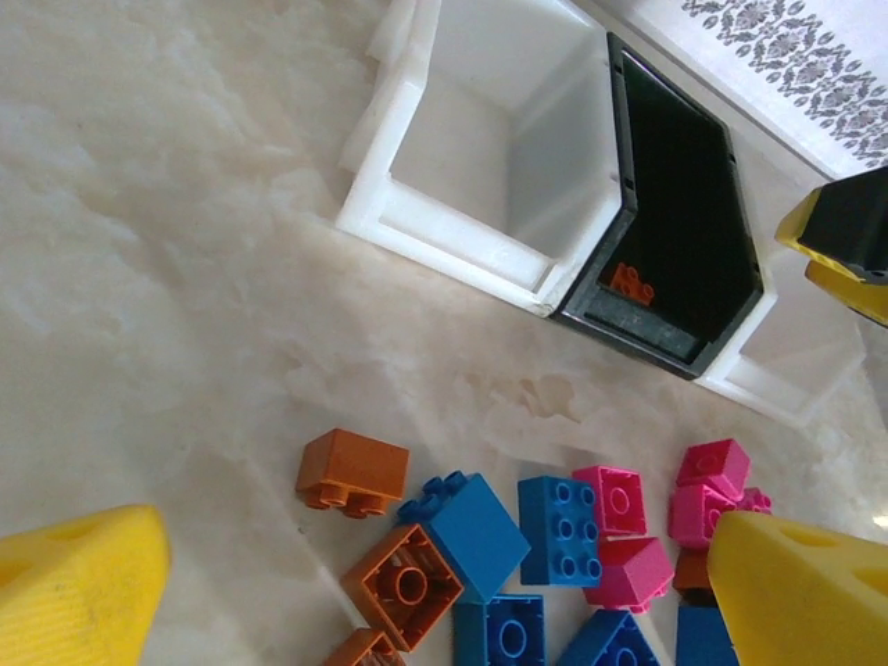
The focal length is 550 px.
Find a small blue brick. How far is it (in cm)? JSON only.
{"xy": [704, 638], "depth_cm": 27.9}
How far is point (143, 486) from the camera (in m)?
0.184
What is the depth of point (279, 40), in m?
0.290
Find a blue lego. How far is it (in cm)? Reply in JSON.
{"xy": [473, 530], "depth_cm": 21.1}
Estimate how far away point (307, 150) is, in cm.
27.4
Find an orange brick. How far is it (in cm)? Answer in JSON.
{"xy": [353, 472], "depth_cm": 19.4}
